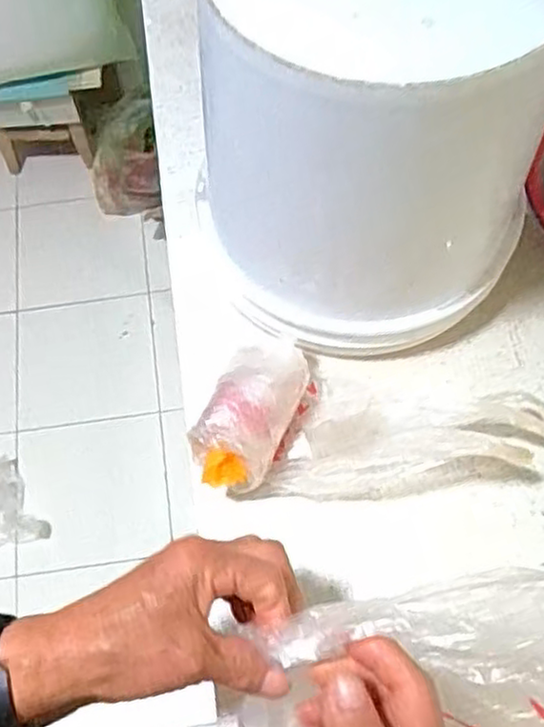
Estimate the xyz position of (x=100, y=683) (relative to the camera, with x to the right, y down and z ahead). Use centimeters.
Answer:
(-8.1, 15.1, 32.6)

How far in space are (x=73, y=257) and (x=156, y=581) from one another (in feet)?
4.938

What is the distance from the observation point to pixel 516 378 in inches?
23.31

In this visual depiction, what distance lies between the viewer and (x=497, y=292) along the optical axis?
62.0cm

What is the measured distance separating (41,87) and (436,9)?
1.380 metres

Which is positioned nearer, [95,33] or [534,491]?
[534,491]

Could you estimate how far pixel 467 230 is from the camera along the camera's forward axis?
514 mm

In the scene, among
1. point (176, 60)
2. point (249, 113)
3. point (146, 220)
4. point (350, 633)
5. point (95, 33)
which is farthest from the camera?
point (146, 220)

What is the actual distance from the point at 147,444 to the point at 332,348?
100.0 centimetres

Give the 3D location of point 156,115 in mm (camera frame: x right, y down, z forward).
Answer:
(-119, -254, 744)

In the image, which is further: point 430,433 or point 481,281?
point 481,281

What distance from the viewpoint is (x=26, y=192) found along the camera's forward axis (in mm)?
1762

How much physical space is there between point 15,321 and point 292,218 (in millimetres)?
1227

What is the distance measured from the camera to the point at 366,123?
39.9cm

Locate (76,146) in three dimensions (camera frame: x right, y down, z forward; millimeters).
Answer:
(-481, -530, 1760)

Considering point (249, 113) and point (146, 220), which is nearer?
point (249, 113)

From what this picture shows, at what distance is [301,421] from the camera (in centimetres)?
55.7

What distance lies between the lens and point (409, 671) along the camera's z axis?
0.334 m

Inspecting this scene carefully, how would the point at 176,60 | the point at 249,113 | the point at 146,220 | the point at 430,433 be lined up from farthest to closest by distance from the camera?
the point at 146,220
the point at 176,60
the point at 430,433
the point at 249,113

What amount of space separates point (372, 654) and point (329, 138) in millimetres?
281

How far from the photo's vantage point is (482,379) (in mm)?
595

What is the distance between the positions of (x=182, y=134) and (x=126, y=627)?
0.524m

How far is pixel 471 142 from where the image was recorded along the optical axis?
429 millimetres
